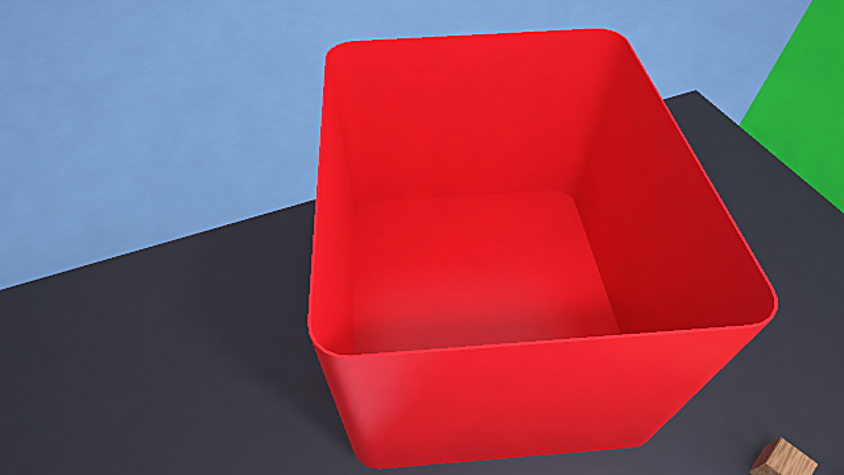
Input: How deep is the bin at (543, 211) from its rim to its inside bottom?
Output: 26.6 centimeters
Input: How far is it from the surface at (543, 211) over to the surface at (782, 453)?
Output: 40.1 centimeters
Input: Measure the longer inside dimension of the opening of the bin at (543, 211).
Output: 38.1 centimeters
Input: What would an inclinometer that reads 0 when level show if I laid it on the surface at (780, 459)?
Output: 0 deg
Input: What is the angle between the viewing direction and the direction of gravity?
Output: 38 deg
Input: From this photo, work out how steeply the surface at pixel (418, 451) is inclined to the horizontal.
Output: 90 deg
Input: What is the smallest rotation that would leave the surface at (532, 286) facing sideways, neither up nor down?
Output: 90 deg
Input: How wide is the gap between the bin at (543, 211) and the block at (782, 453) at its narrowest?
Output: 9.9 centimeters
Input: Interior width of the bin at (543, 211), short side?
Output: 33.1 centimeters
